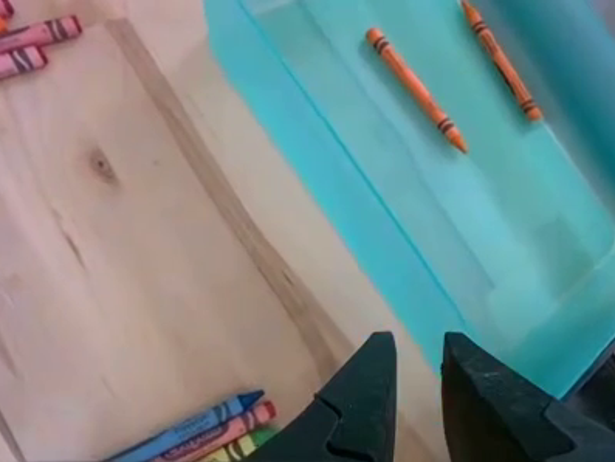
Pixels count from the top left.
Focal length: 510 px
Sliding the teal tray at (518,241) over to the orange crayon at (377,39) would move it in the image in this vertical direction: up.
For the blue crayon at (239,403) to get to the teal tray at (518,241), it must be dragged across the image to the right.
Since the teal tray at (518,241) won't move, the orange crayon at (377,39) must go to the right in the image to meet it.
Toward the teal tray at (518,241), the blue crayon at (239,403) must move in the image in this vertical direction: up.
